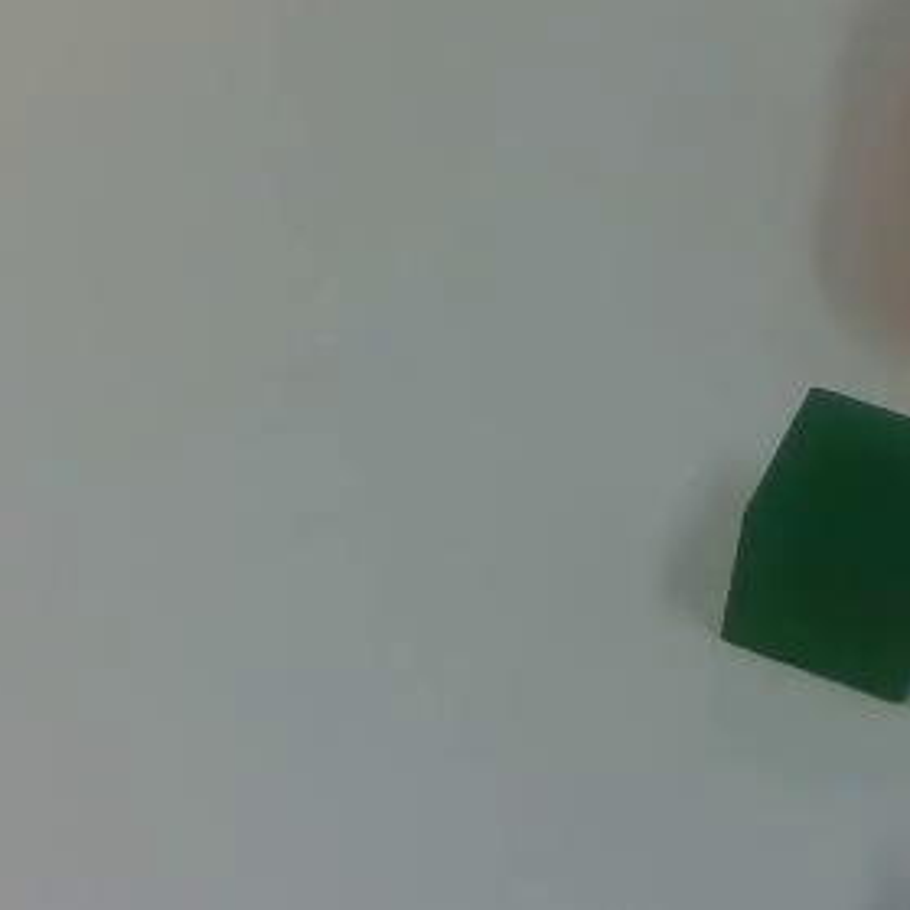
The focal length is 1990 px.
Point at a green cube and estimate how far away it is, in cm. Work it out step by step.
Position in the image: (862, 513)
Edges: (806, 670), (897, 415)
Size in pixels = sqrt((897 - 806)^2 + (670 - 415)^2) = 271 px
True size ≈ 6.7 cm
Distance from the camera = focal length * true size / size in pixels = 1990 * 6.7 / 271 = 49.2 cm
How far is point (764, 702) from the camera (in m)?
0.498
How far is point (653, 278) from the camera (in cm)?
60.1
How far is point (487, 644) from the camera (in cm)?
50.7
